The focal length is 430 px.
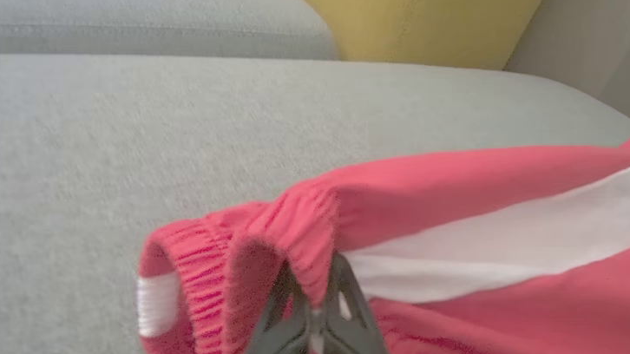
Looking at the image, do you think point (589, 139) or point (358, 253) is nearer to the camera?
point (358, 253)

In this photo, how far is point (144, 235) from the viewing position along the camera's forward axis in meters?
0.185

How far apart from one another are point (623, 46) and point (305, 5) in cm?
50.1

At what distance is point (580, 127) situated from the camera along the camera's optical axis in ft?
1.504

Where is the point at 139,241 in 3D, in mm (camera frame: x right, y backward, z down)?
(-77, -183, 28)

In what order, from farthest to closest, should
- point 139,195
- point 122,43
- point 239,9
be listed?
1. point 239,9
2. point 122,43
3. point 139,195

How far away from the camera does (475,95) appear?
442mm

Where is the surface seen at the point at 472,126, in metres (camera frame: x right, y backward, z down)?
(0.134, -0.369, -0.043)

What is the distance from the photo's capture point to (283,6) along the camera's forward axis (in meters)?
0.638

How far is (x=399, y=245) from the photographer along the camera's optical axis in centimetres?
12.5

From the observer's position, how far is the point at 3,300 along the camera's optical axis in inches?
5.78

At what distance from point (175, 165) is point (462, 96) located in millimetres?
302

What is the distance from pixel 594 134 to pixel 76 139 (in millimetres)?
478

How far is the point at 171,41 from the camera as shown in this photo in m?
0.514

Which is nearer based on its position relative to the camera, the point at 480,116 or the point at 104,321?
the point at 104,321

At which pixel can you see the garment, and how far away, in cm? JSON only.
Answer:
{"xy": [540, 315], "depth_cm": 13.8}

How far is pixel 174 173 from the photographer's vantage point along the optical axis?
224mm

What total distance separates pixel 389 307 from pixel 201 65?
28.8 centimetres
